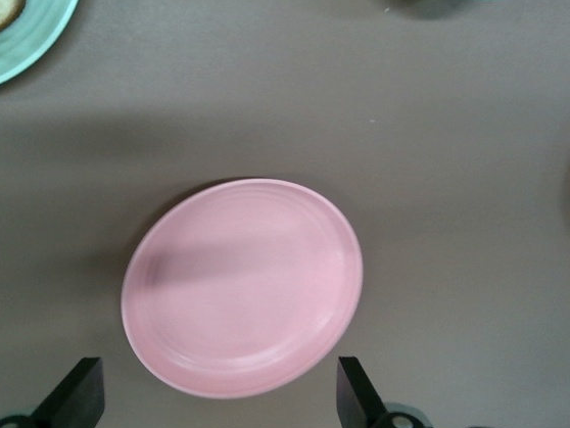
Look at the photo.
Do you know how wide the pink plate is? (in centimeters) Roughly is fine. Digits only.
20
